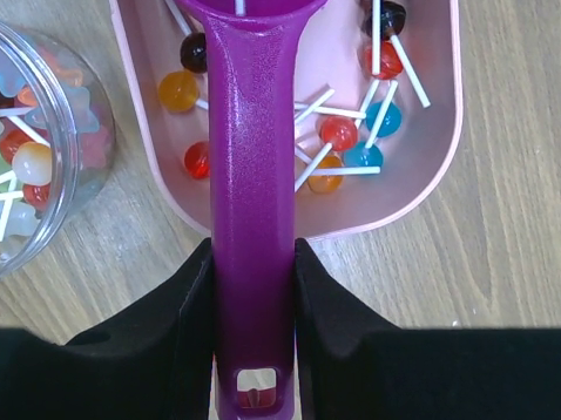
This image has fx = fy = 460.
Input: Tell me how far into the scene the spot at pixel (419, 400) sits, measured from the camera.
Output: 3.3 cm
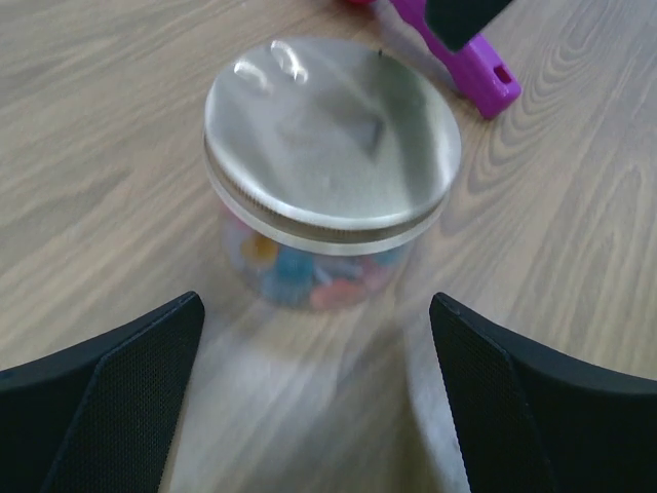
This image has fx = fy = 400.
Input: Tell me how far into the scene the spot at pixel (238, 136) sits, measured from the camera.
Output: 11.4 cm
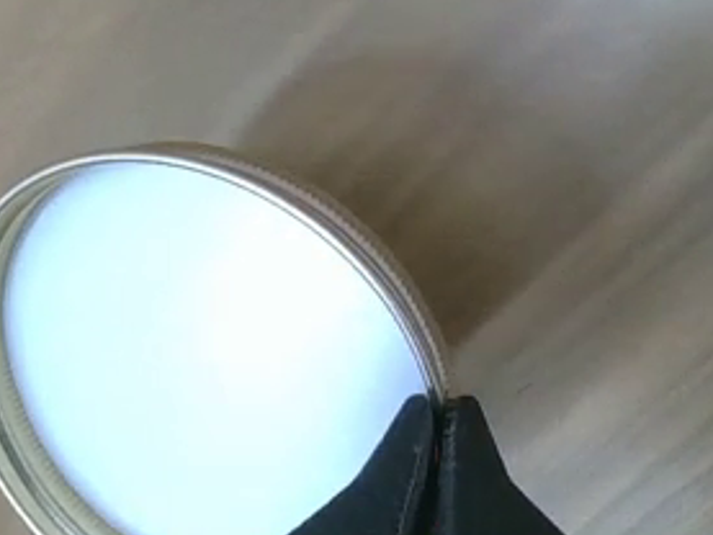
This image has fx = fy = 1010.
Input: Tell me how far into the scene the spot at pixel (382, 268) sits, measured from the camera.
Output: 13.9 cm
